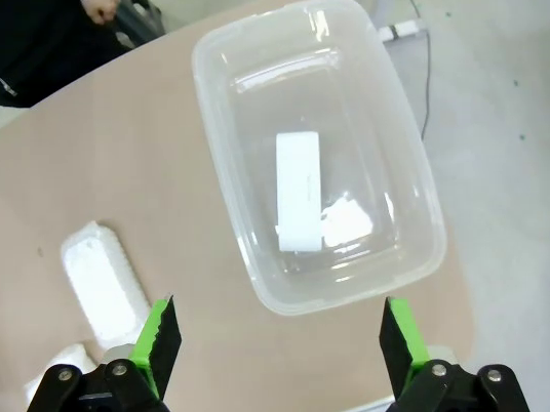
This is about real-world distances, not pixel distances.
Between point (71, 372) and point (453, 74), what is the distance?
137.8 centimetres

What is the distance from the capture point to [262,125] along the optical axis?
0.50 metres

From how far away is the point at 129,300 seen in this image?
49.6cm

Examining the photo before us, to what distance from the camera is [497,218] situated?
1.13 meters

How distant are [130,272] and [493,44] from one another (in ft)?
4.58

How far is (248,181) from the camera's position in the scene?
0.50 meters

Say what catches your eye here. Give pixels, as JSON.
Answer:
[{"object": "clear tub", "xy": [342, 100]}, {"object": "unwrapped clock", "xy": [300, 191]}]

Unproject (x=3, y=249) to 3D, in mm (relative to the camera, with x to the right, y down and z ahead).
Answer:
(-519, 85, 584)

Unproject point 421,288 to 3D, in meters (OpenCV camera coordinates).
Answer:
(0.189, 0.106, 0.450)

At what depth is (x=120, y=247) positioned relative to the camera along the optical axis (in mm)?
524

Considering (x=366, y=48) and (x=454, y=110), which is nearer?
(x=366, y=48)

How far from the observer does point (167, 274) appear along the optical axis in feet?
1.69

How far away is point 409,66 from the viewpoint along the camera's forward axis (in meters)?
1.20

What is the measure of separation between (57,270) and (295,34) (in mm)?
526

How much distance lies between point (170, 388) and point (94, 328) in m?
0.15

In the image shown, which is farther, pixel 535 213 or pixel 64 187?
pixel 535 213

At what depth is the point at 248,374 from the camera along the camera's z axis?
48.8 centimetres
